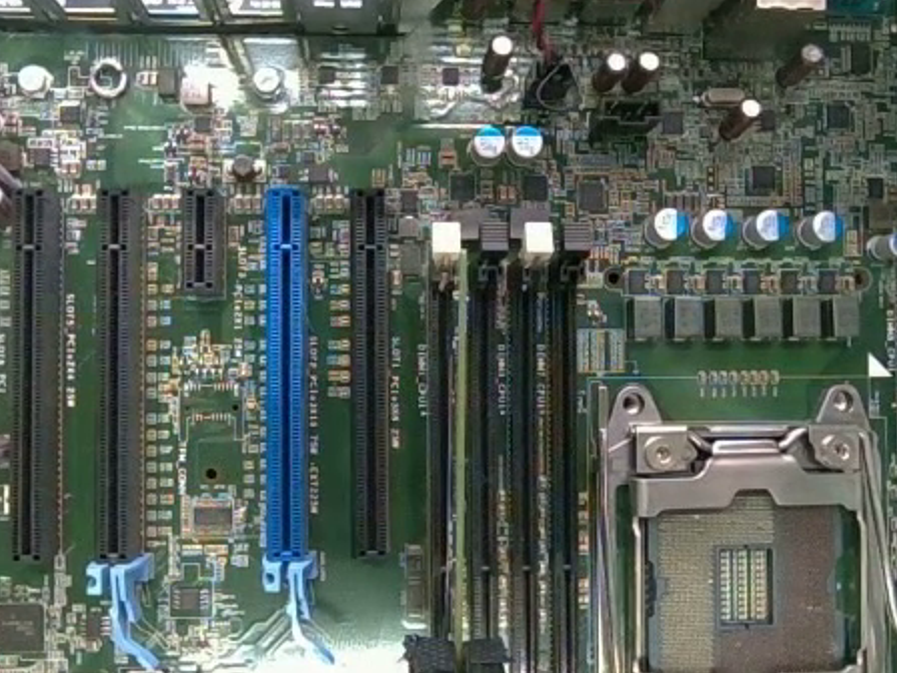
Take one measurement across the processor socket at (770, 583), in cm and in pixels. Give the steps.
Actual size ≈ 8.0 cm
Edge pixels: (591, 583), (895, 583)
Apparent size = 895 − 591 = 304 px
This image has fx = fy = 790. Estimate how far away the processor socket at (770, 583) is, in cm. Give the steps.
Distance = focal length × actual size / apparent size = 790 × 8.0 / 304 = 20.8 cm
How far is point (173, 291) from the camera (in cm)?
19.9
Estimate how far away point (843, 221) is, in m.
0.21
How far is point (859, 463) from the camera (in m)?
0.20
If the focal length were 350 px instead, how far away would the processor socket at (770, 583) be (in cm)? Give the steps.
Distance = focal length × actual size / apparent size = 350 × 8.0 / 304 = 9.2 cm
